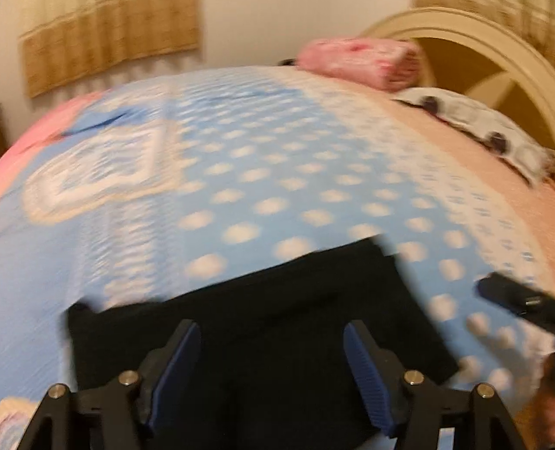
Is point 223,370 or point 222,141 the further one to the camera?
point 222,141

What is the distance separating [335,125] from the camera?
561mm

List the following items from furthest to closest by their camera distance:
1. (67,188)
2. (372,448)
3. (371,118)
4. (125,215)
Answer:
1. (371,118)
2. (67,188)
3. (125,215)
4. (372,448)

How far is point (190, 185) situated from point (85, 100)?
98.9 centimetres

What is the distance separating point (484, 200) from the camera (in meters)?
0.395

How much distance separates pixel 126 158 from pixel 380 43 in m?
1.187

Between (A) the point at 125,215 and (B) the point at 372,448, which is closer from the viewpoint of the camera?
(B) the point at 372,448

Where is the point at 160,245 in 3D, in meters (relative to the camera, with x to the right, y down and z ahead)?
(-0.127, 0.020, 0.269)

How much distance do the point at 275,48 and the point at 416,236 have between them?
7.410ft

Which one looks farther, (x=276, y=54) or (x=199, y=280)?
(x=276, y=54)

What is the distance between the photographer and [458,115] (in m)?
0.677

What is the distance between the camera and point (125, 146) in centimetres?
45.0

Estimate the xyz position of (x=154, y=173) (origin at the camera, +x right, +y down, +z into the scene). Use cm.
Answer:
(-18.9, -8.3, 37.7)

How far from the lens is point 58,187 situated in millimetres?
348

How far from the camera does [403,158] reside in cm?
47.5

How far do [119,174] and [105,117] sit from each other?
0.406 meters

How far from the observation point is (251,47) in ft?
6.132

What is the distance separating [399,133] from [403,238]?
1.336 ft

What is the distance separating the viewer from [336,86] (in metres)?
0.898

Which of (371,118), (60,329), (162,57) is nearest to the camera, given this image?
(60,329)

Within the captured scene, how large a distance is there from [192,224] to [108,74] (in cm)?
215.7

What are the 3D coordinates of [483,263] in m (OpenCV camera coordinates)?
(0.281, 0.042, 0.279)

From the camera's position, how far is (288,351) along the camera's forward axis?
179mm
